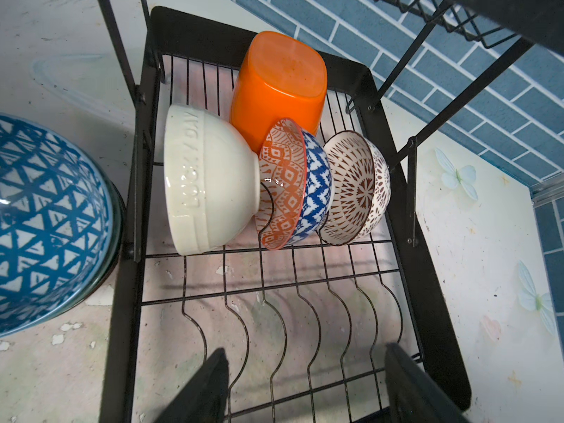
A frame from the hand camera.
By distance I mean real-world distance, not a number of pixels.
the spot at x=38, y=139 / the spot at x=199, y=396 distance	20.0 cm.
the spot at x=177, y=171 / the spot at x=541, y=130 distance	64.1 cm.
the spot at x=282, y=300 / the spot at x=347, y=89 distance	32.0 cm.
closer to viewer the spot at x=199, y=396 vs the spot at x=347, y=89	The spot at x=199, y=396.
the spot at x=541, y=130-the spot at x=177, y=171 closer to camera	The spot at x=177, y=171.
